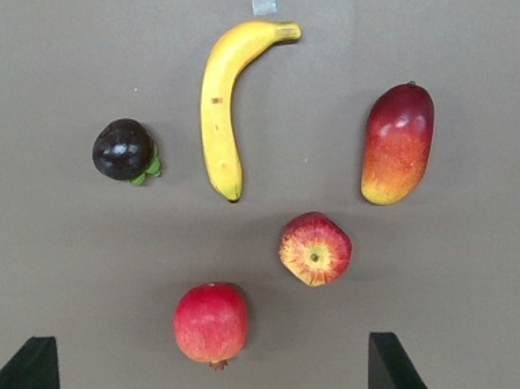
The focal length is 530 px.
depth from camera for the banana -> around 0.518 meters
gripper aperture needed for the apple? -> around 0.071 meters
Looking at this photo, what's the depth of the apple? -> around 0.503 meters
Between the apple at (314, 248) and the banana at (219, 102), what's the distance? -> around 0.169 meters
